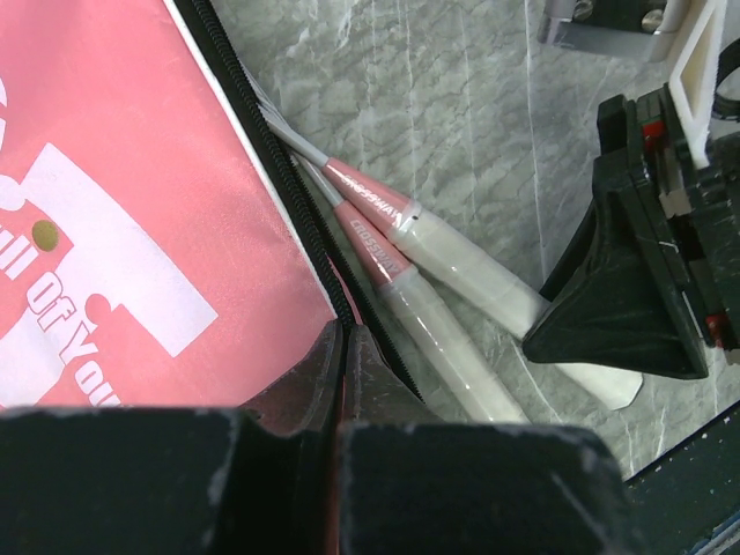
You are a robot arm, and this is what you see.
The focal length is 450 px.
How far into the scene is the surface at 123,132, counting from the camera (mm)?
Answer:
191
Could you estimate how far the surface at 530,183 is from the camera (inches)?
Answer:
10.3
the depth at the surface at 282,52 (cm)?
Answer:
22.8
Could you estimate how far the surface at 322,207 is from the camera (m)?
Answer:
0.231
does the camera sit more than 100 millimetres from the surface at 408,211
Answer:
Yes.
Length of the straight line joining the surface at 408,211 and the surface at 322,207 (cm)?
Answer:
4.6
